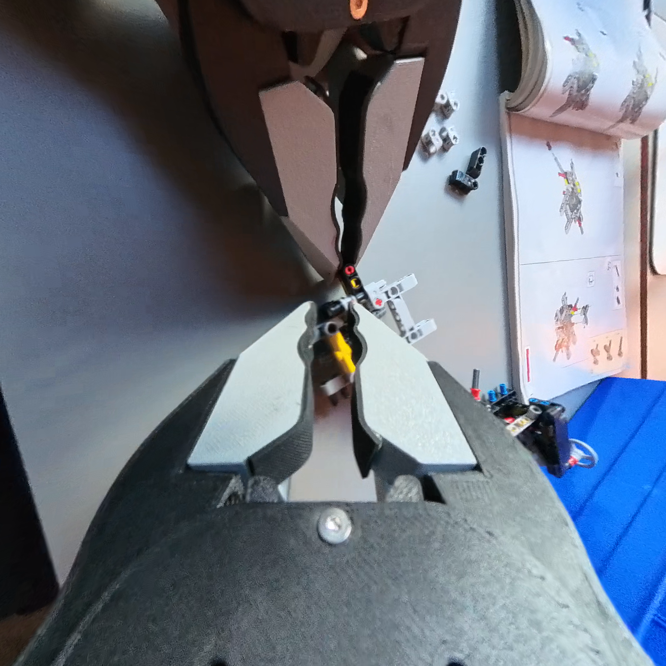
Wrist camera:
the yellow pin at x=342, y=351 observed depth	0.158 m
measured depth of the blue bin at x=612, y=468	0.234 m
camera range to the spot at x=135, y=112	0.132 m
lens-to-spot at x=76, y=332 distance	0.128 m
